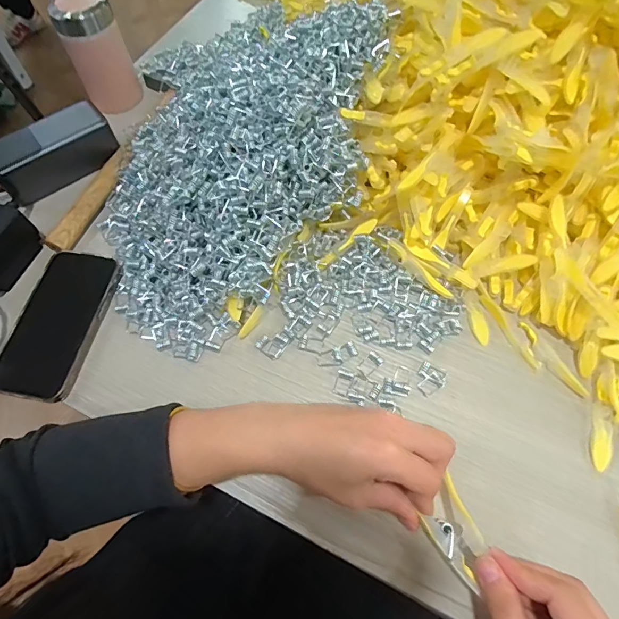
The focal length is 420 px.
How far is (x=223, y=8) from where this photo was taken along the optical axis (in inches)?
26.68

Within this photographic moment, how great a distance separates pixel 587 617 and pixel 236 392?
10.54 inches

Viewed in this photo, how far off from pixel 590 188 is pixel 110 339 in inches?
17.70

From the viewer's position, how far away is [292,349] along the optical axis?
14.83 inches

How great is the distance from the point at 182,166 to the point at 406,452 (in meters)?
0.315

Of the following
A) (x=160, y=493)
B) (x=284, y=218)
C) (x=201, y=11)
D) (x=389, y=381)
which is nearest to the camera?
(x=160, y=493)

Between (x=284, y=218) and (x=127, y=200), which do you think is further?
(x=127, y=200)

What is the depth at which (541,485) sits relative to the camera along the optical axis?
324 mm

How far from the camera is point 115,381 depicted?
0.365m

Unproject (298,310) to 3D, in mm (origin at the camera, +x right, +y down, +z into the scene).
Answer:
(-11, 1, 391)

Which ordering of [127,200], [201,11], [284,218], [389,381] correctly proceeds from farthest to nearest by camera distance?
[201,11] > [127,200] > [284,218] > [389,381]

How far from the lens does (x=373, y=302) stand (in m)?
0.397

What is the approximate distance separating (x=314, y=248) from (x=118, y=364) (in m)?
0.212

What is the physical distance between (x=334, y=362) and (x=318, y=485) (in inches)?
4.71

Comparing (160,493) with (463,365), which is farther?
(463,365)

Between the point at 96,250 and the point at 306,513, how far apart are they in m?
0.333

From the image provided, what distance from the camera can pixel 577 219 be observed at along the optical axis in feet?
1.272

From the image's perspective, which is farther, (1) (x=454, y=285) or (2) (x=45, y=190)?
(2) (x=45, y=190)

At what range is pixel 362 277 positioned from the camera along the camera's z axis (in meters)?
0.407

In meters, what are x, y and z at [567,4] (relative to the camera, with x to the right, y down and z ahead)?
(0.211, -0.250, 0.351)

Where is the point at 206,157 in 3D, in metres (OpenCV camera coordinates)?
(-0.095, -0.140, 0.384)

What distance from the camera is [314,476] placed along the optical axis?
0.273 meters

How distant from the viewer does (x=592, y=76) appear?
371mm
